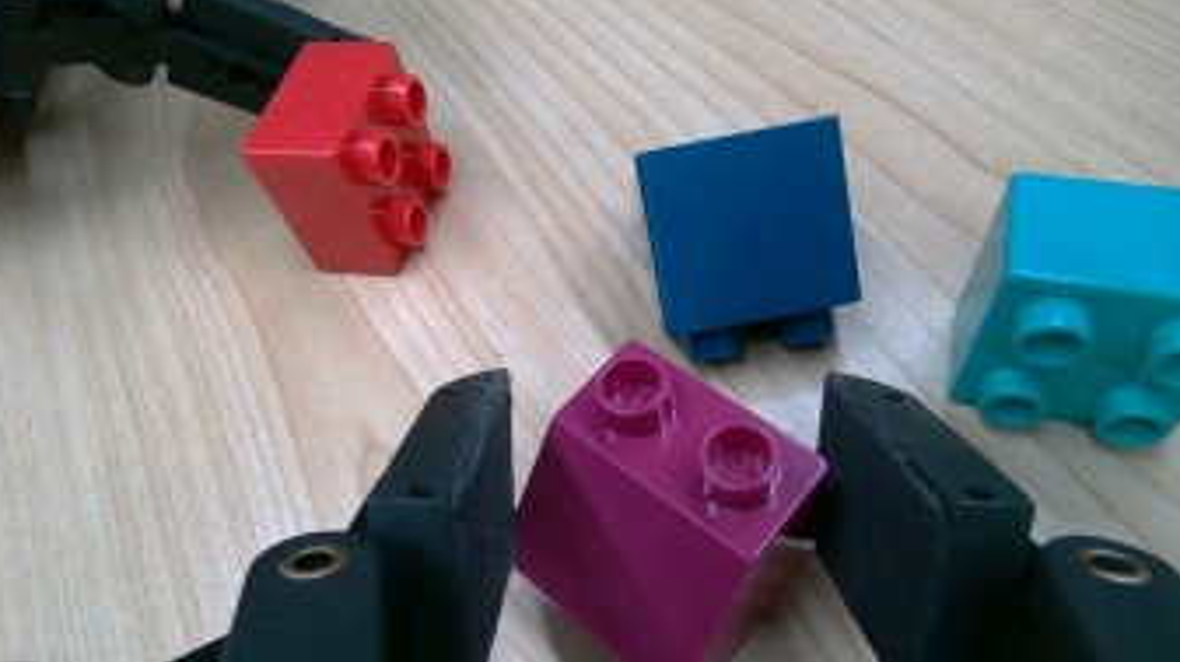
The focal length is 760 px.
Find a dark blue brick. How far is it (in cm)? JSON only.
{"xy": [747, 229], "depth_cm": 11.7}
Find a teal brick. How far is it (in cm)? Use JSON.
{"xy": [1125, 295], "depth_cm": 9.3}
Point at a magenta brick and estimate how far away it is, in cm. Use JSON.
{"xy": [660, 523], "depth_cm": 7.7}
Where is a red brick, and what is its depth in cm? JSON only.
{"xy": [337, 162], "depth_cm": 13.0}
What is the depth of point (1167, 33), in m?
0.16
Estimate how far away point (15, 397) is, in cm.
15.3
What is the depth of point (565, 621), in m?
0.11
